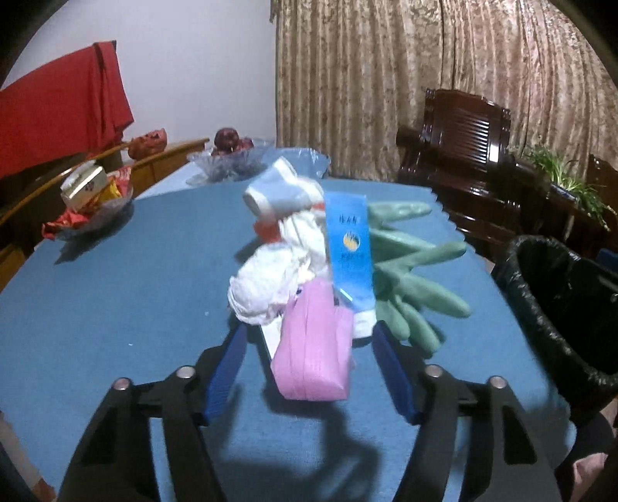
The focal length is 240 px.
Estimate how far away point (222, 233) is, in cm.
37.5
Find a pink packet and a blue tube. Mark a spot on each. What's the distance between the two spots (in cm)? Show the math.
Pink packet: pixel (314, 344), depth ≈ 13.5 cm
Blue tube: pixel (350, 253), depth ≈ 21.8 cm
Gap in the image plane ≈ 6.7 cm
Depth gap = 21.8 − 13.5 = 8.3 cm
Total distance = √(gap in the image plane² + depth gap²) = √(6.7² + 8.3²) = 10.7 cm
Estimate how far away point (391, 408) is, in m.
0.152
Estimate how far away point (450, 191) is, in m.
1.086
